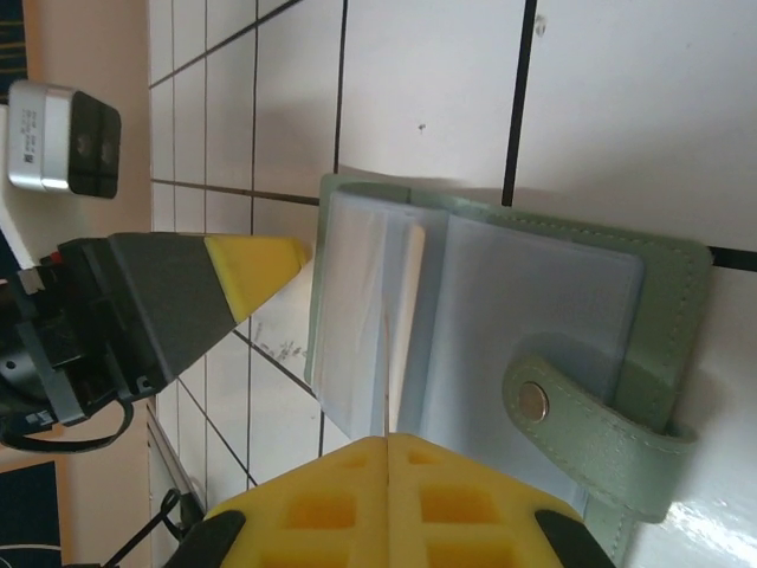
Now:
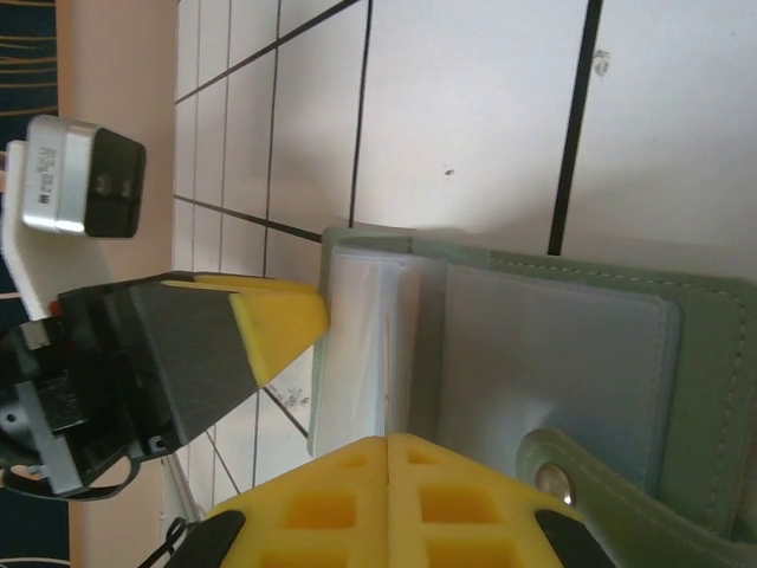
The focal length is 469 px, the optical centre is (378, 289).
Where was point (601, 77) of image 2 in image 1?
[540, 38]
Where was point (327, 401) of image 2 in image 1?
[320, 340]
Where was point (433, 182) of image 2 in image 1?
[408, 137]
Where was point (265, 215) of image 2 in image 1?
[251, 186]
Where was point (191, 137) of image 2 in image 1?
[168, 120]
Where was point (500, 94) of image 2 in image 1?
[462, 56]
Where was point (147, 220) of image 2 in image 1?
[125, 205]
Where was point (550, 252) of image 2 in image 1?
[506, 184]
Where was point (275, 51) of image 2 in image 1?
[254, 31]
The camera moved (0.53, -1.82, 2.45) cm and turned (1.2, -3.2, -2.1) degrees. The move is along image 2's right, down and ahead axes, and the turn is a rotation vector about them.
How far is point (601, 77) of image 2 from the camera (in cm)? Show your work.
Match in image 1: (540, 38)
Lens distortion: small
Without the rotation = (540, 38) rotated by (-1.2, 3.2, 2.1) degrees = (577, 52)
Shift in y = 52 − 77 = -25 px
Pixels from centre = 52 − 289 = -237 px
Depth = (focal length × move down − pixels from centre × move ahead) ÷ shift = (469 × (-1.82) − (-237) × 2.45) ÷ (-25) = (-853.58 − (-580.65)) ÷ (-25) = -272.93 ÷ (-25) = 10.9 cm
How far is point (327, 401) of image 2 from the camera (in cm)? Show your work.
Match in image 1: (320, 340)
Lens distortion: small
Without the rotation = (320, 340) rotated by (-1.2, 3.2, 2.1) degrees = (344, 348)
Shift in y = 348 − 401 = -53 px
Pixels from centre = 348 − 289 = 59 px
Depth = (focal length × move down − pixels from centre × move ahead) ÷ shift = (469 × (-1.82) − 59 × 2.45) ÷ (-53) = (-853.58 − 144.55) ÷ (-53) = -998.13 ÷ (-53) = 18.8 cm
